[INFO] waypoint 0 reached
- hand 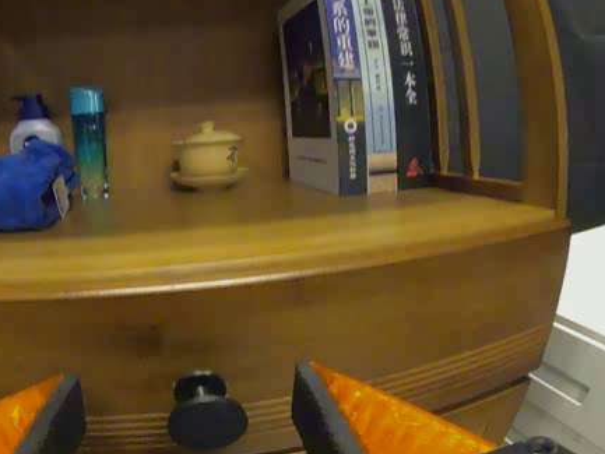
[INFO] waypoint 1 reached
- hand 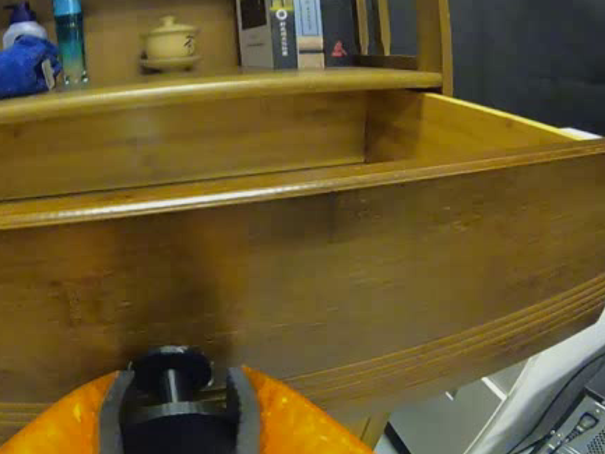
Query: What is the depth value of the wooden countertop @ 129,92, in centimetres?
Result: 32 cm
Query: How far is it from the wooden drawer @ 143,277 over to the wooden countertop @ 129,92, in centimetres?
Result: 24 cm
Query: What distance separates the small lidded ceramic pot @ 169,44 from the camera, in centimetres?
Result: 55 cm
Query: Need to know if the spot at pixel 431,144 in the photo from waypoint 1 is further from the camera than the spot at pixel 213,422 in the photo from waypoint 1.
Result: yes
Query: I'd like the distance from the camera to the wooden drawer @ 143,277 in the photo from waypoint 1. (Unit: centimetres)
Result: 14 cm
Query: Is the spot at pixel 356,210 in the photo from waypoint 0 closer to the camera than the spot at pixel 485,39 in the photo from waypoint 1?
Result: yes
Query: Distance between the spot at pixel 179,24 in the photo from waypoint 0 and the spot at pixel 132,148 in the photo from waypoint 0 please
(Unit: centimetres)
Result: 21 cm
